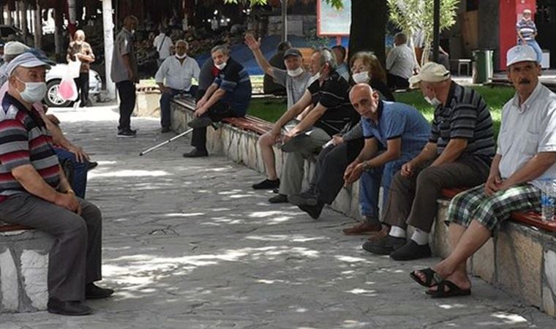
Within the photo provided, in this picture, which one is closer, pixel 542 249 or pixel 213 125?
pixel 542 249

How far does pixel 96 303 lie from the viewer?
6.94 metres

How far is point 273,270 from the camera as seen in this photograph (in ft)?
25.6

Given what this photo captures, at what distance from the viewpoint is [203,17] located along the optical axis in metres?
35.1

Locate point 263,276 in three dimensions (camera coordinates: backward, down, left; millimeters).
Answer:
(-7570, 774, 98)

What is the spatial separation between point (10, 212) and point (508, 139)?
314 cm

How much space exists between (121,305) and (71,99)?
648 inches

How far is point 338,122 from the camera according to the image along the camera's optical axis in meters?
10.4

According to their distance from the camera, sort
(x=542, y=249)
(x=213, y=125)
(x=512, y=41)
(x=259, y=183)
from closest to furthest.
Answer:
(x=542, y=249) < (x=259, y=183) < (x=213, y=125) < (x=512, y=41)

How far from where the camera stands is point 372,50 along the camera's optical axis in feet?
50.8

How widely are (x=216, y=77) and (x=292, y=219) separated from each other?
5.05 m

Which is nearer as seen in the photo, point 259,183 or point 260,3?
point 259,183

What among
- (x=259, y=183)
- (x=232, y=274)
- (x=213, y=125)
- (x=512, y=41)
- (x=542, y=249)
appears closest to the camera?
(x=542, y=249)

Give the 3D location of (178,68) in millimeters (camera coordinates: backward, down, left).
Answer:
(-18000, -1576, 1624)

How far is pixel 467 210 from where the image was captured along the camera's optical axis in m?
6.89

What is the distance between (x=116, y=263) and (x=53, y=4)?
28.5m

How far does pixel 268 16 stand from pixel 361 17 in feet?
52.8

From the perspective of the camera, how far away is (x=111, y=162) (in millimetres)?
14453

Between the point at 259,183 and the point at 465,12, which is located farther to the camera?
the point at 465,12

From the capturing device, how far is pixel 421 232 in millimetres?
7867

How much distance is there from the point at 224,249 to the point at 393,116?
1.66m

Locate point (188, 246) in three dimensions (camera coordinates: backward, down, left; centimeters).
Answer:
(-873, 65, 71)

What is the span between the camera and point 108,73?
24.8 meters
